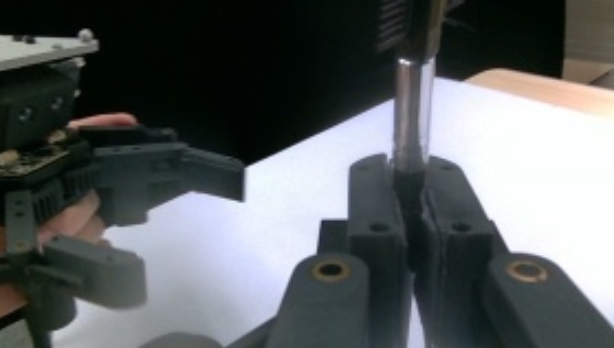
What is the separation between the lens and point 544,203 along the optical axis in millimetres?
348

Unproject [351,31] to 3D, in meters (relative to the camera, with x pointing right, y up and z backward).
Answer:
(0.114, 0.358, -1.195)

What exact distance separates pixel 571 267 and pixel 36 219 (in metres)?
0.295

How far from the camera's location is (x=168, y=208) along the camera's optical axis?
20.94 inches

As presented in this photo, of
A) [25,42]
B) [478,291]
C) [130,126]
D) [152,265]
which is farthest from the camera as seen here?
[152,265]

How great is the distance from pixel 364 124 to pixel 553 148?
226mm

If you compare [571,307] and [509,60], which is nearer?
[571,307]

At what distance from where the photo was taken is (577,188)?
351 millimetres

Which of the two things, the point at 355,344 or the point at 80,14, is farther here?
the point at 80,14

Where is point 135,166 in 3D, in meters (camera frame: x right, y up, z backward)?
(-0.091, 0.004, -0.269)

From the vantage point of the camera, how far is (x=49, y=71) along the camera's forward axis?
0.261 meters

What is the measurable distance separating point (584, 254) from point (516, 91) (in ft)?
1.106

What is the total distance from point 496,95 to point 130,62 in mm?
797

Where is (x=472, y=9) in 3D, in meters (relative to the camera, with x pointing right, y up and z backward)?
(0.435, 0.432, -1.208)

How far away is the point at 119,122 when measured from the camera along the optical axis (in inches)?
11.94

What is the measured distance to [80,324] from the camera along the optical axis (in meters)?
0.400

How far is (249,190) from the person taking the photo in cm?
51.1

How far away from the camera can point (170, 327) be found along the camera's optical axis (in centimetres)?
36.3

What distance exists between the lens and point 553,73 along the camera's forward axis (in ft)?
4.209

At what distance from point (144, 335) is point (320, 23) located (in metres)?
0.942

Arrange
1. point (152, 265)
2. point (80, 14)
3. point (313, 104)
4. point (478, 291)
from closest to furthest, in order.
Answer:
point (478, 291) → point (152, 265) → point (80, 14) → point (313, 104)

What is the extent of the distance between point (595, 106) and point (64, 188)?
0.501 m

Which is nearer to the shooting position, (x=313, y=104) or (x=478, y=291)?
(x=478, y=291)
